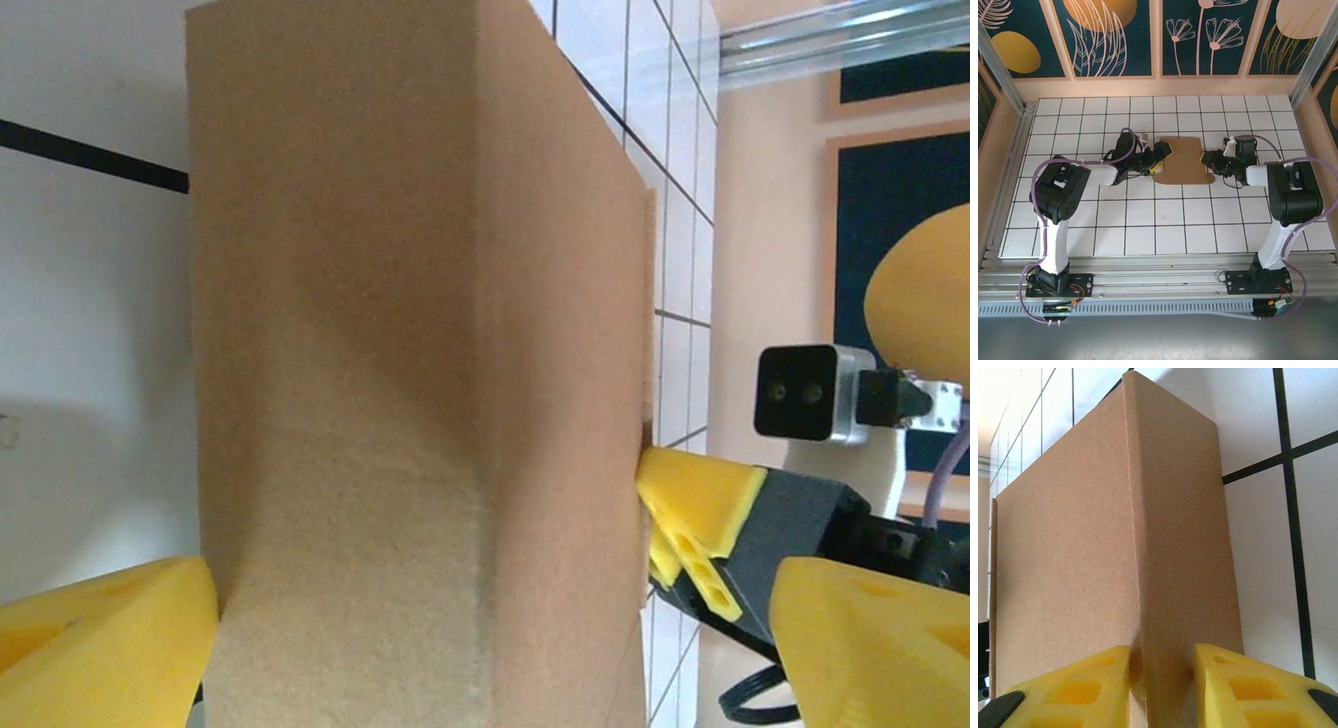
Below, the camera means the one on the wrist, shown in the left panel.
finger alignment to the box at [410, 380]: 0.011 m left, then 0.035 m up
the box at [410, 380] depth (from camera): 0.081 m
